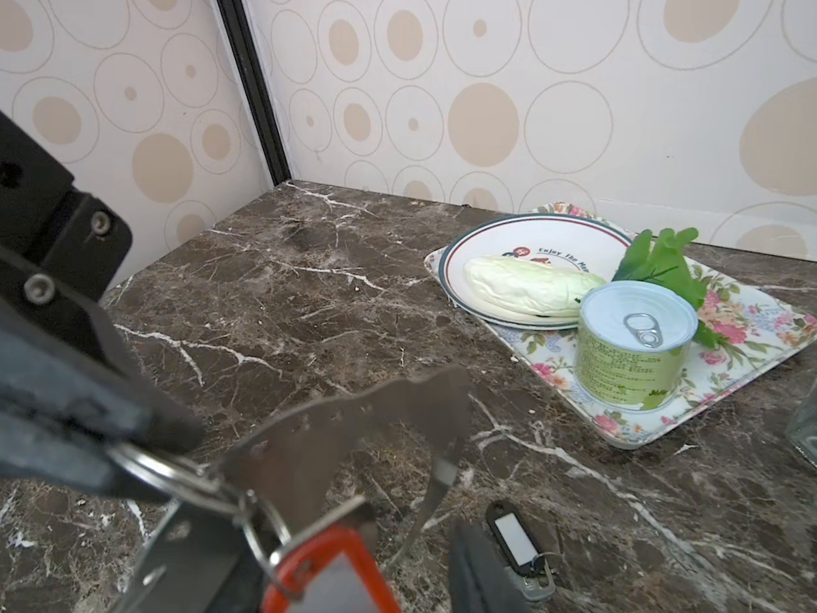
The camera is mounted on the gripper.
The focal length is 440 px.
- Someone says the red-tagged key at pixel (x=331, y=607) is farther from the camera than the black-tagged key at pixel (x=518, y=542). Are they right? Format: JSON
- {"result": "no"}
- With the picture turned half a revolution, where would the black-tagged key at pixel (x=518, y=542) lie relative to the gripper, left or right? Format: JSON
- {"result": "left"}
- To bring the camera into contact with one of the red-tagged key at pixel (x=331, y=607) or the black-tagged key at pixel (x=518, y=542), which needs less travel? Format: JSON
- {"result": "the red-tagged key"}
- If I drag the red-tagged key at pixel (x=331, y=607) straight away from the black-tagged key at pixel (x=518, y=542), which way does it move in the image, left or right? Format: JSON
- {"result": "left"}
